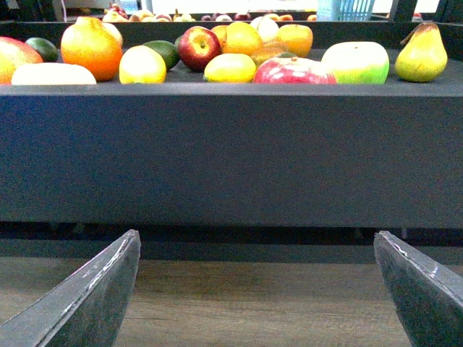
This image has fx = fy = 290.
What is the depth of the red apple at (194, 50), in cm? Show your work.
True size ~ 7.5 cm
Endpoints: (183, 62), (213, 32)
Size in the image = sqrt((213 - 183)**2 + (62 - 32)**2) = 42 px
Distance = focal length * true size / size in the image = 290 * 7.5 / 42 = 51.8 cm
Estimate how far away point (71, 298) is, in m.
0.066
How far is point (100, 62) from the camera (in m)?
0.457
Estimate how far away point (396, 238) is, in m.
0.092
